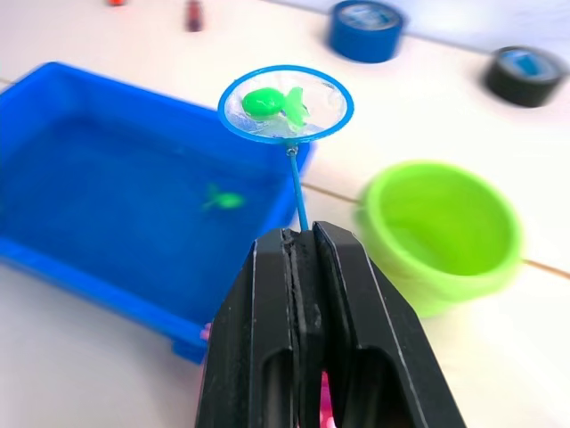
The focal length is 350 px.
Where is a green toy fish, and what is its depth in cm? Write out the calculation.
Location: (264, 102)
Endpoints: (243, 108), (304, 106)
Apparent span = √((304 - 243)² + (108 - 106)²) = 61 px
Physical span ≈ 3.6 cm
Distance from the camera = focal length · physical span / apparent span = 350 · 3.6 / 61 = 20.7 cm
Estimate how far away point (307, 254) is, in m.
0.079
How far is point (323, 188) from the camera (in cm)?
34.3
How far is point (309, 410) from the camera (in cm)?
6.5
